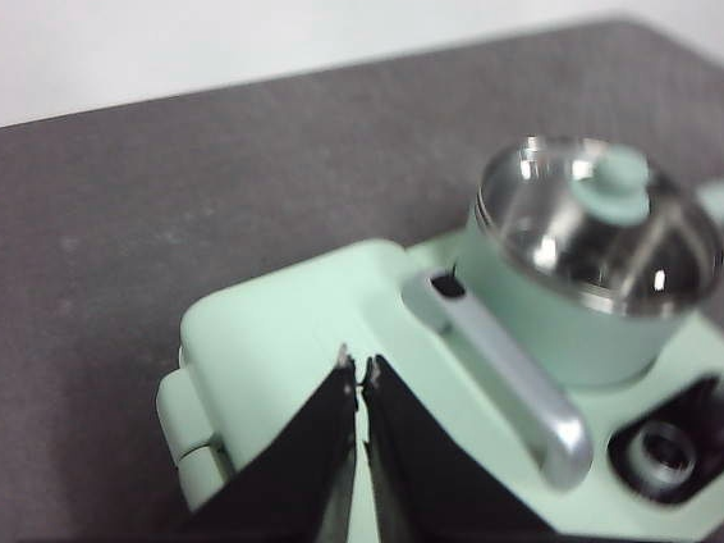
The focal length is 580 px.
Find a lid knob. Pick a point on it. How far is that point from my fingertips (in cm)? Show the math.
Where the fingertips would meet: at (367, 375), depth ≈ 12.3 cm
Lid knob: at (613, 194), depth ≈ 35.7 cm
Forward = object depth − fingertip depth = 35.7 − 12.3 = 23.4 cm
Right of the fingertips ≈ 15.2 cm
Down from the fingertips ≈ -5.5 cm
Straight-line distance = √(forward² + right² + down²) = √(23.4² + 15.2² + (-5.5)²) = 28.4 cm
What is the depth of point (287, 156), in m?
0.62
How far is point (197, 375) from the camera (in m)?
0.33
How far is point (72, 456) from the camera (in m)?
0.38
